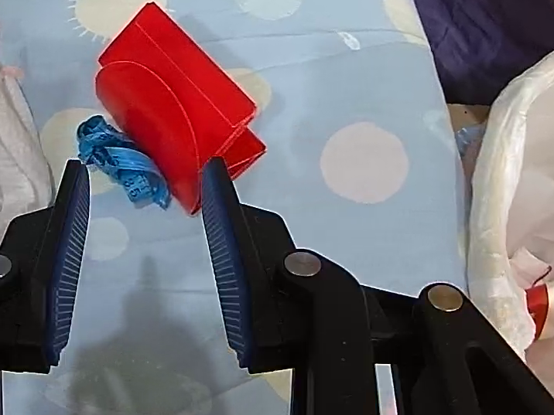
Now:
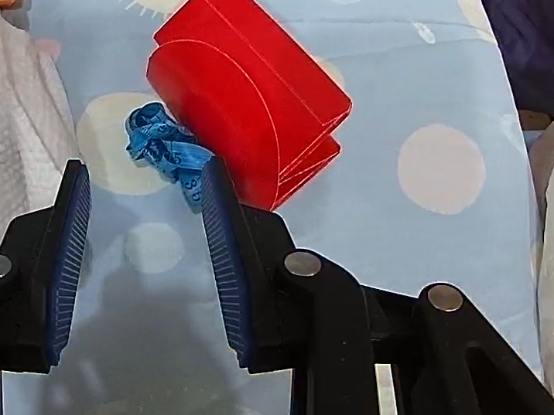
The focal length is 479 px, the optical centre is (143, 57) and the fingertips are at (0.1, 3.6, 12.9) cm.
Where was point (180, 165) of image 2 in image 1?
[120, 167]
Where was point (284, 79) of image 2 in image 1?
[202, 91]
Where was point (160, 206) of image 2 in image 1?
[109, 203]
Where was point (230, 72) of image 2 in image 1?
[158, 87]
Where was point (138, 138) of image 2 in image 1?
[84, 146]
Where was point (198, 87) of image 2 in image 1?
[137, 101]
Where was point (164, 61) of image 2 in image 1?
[108, 80]
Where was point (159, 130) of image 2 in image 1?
[99, 138]
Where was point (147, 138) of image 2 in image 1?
[91, 145]
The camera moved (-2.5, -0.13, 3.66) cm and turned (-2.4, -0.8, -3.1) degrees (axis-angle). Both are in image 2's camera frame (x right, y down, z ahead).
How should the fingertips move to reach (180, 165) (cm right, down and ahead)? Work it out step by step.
In image 1: (120, 167)
Lens distortion: small
With the camera's turn undone = (120, 167) rotated by (2.4, 0.8, 3.1) degrees = (122, 145)
Disparity in x = 122 - 180 = -58 px
Pixels from centre = 122 - 143 = -21 px
Depth = (focal length * move right - pixels from centre * move ahead) / disparity = (479 * (-2.5) - (-21) * 3.66) / (-58) = (-1197.5 - (-76.86)) / (-58) = -1120.64 / (-58) = 19.3 cm
Right of the camera = (x - centre x) * depth / focal length = (180 - 143) * 19.3 / 479 = 1.5 cm
Down from the camera = (y - centre y) * depth / focal length = (165 - 57) * 19.3 / 479 = 4.4 cm
Offset = (right, down, depth) - fingertips = (1.5, 4.4, 19.3) - (0.1, 3.6, 12.9) = (1.4, 0.8, 6.4) cm
Is that point where the fingertips would close? no
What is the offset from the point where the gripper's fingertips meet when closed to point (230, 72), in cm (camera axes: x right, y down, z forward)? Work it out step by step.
In image 1: (158, 87)
Lens distortion: small
With the camera's turn undone = (158, 87) rotated by (2.4, 0.8, 3.1) degrees = (164, 68)
Disparity in x = 164 - 230 = -66 px
Pixels from centre = 164 - 143 = 21 px
Depth = (focal length * move right - pixels from centre * move ahead) / disparity = (479 * (-2.5) - 21 * 3.66) / (-66) = (-1197.5 - 76.86) / (-66) = -1274.36 / (-66) = 19.3 cm
Right of the camera = (x - centre x) * depth / focal length = (230 - 143) * 19.3 / 479 = 3.5 cm
Down from the camera = (y - centre y) * depth / focal length = (72 - 57) * 19.3 / 479 = 0.6 cm
Offset = (right, down, depth) - fingertips = (3.5, 0.6, 19.3) - (0.1, 3.6, 12.9) = (3.4, -3.0, 6.4) cm
Is that point where the fingertips would close? no
